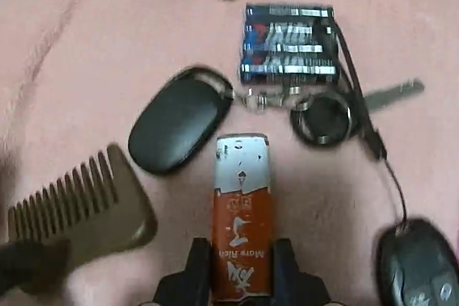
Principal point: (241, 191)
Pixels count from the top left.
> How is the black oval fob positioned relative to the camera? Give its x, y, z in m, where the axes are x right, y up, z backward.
(-0.026, 0.020, -0.141)
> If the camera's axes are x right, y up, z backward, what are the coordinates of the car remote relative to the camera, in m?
(0.070, -0.040, -0.101)
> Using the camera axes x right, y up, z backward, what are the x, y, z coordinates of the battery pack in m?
(0.025, 0.062, -0.144)
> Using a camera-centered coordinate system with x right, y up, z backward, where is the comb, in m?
(-0.074, -0.016, -0.144)
